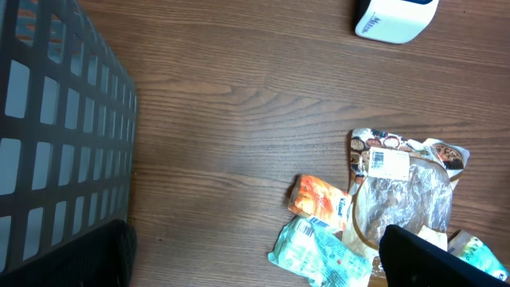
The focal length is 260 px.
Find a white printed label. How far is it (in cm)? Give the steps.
Position in the image: (390, 163)
Opposite edges: (370, 161), (409, 166)
Size in the image = sqrt((409 - 370)**2 + (166 - 161)**2) = 39 px
Real size ~ 4.9 cm
Distance from the camera = focal length * real size / size in the image = 260 * 4.9 / 39 = 32.7 cm
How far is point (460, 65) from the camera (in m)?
0.402
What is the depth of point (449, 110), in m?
0.394
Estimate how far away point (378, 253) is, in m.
0.336
